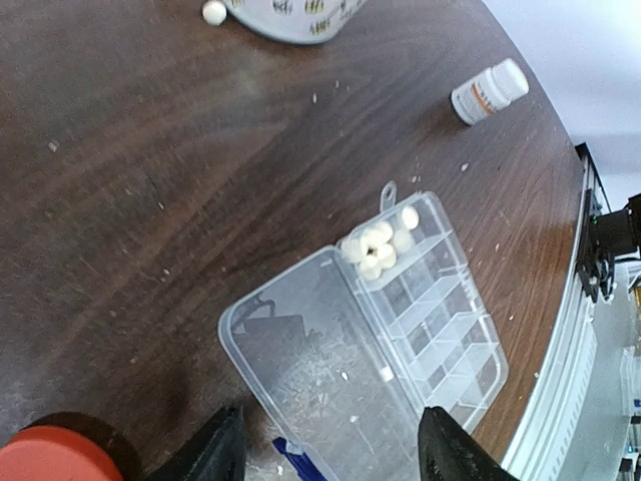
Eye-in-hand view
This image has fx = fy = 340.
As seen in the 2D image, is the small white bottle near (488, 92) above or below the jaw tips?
Above
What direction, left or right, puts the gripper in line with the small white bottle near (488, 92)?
Right
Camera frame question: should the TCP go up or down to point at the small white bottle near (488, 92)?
Up
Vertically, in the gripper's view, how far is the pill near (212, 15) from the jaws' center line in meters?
Up by 0.142 m
